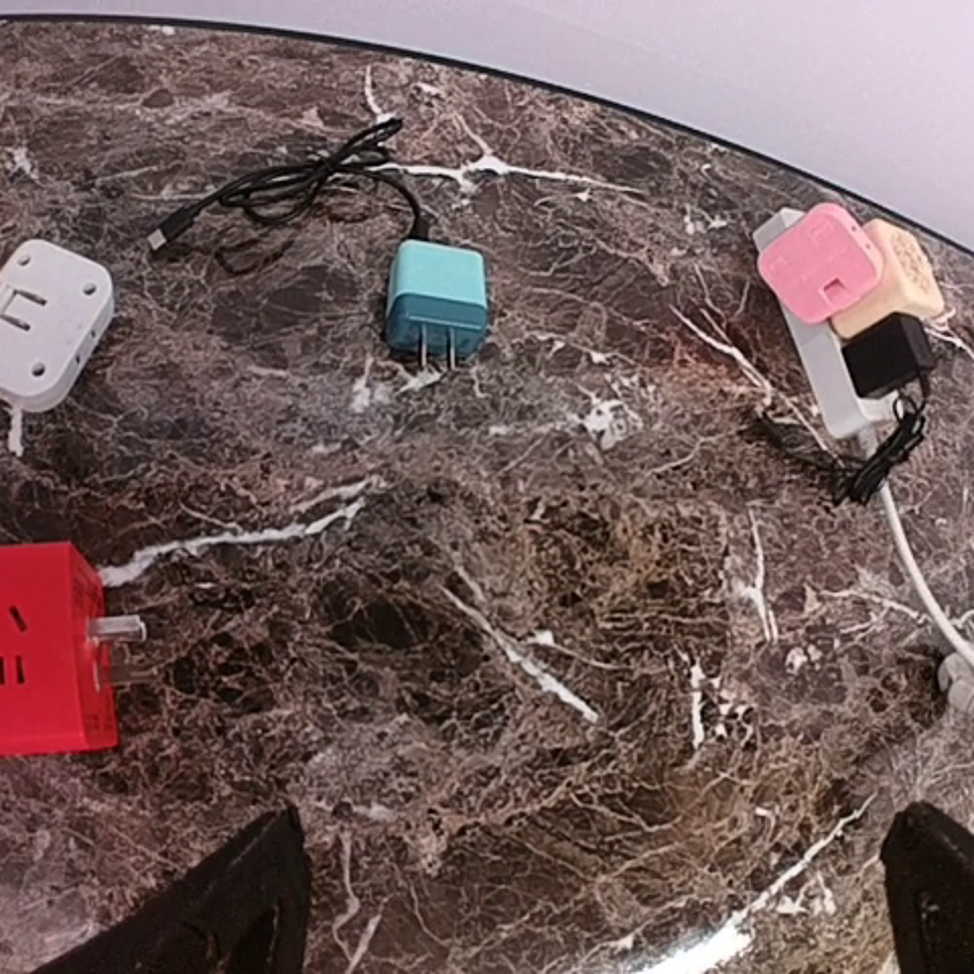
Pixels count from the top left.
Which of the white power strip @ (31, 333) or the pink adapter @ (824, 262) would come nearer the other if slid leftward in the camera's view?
the pink adapter
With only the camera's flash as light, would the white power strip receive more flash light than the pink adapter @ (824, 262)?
yes
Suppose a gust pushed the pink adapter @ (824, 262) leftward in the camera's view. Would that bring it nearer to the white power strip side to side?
yes
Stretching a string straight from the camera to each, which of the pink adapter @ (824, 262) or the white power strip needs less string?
the white power strip
